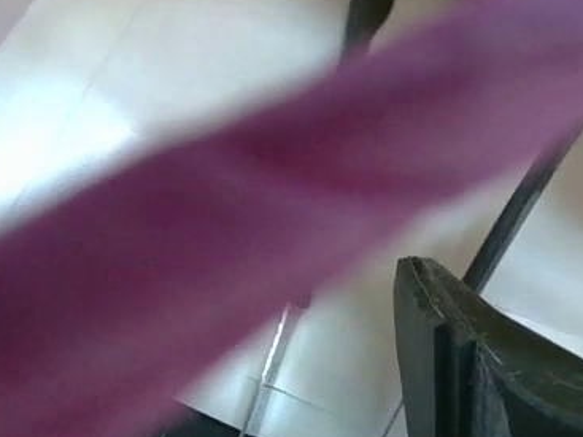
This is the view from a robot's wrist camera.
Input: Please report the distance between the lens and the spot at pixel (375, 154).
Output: About 20.3 cm
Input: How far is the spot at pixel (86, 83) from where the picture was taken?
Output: About 22.1 cm
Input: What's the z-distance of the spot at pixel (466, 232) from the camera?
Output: About 19.7 cm
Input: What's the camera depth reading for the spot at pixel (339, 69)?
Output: About 21.3 cm
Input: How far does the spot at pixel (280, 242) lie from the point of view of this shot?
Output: About 19.9 cm
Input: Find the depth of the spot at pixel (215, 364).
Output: About 18.6 cm
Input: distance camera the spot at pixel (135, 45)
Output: About 22.6 cm
